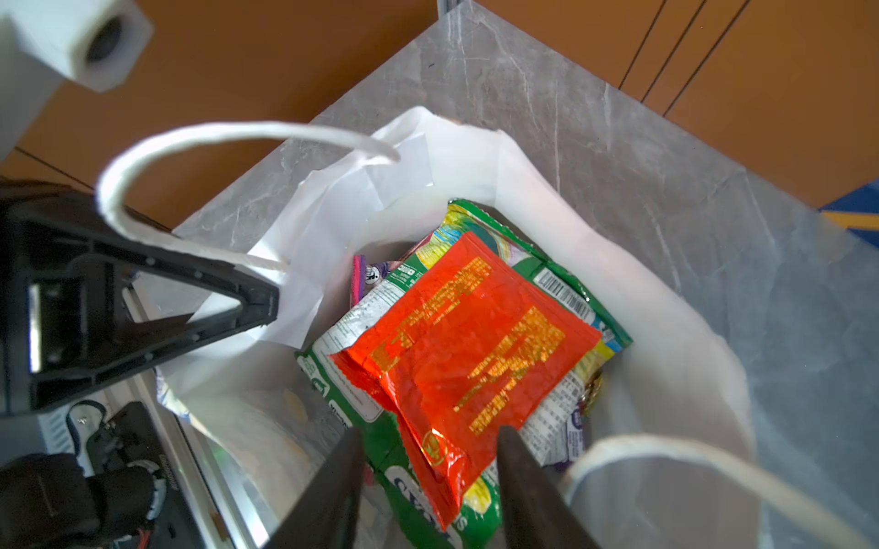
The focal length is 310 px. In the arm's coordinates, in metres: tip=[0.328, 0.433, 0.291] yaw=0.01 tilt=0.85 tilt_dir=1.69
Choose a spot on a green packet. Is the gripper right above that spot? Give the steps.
Green packet: at (471, 530)
Where the gripper would land: (439, 427)
Gap right in the picture ≈ 0.014 m
Gap up in the picture ≈ -0.037 m
Picture right, in the arm's axes = (cos(yaw), sin(yaw)) = (cos(0.01), sin(0.01)) = (1.000, 0.010)
Picture up, in the arm's axes = (-sin(yaw), cos(yaw)) = (-0.010, 1.000)
Move = gap right · picture right + gap up · picture up = 0.014 · (1.000, 0.010) + (-0.037) · (-0.010, 1.000) = (0.014, -0.037) m
Goal = tip + move = (0.328, 0.433) + (0.014, -0.037) = (0.342, 0.396) m
Length of the move = √(0.014² + (-0.037)²) = 0.040 m
Lined up (within 0.02 m)? 0.040 ≥ 0.02, so no
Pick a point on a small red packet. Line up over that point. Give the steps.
Small red packet: at (474, 346)
Where the gripper would land: (439, 427)
Gap right in the picture ≈ 0.018 m
Gap up in the picture ≈ 0.035 m
Picture right, in the arm's axes = (cos(yaw), sin(yaw)) = (cos(0.01), sin(0.01)) = (1.000, 0.010)
Picture up, in the arm's axes = (-sin(yaw), cos(yaw)) = (-0.010, 1.000)
Move = gap right · picture right + gap up · picture up = 0.018 · (1.000, 0.010) + 0.035 · (-0.010, 1.000) = (0.018, 0.035) m
Goal = tip + move = (0.328, 0.433) + (0.018, 0.035) = (0.346, 0.468) m
Length of the move = √(0.018² + 0.035²) = 0.039 m
Lined up to begin with (within 0.02 m)? 0.039 ≥ 0.02, so no
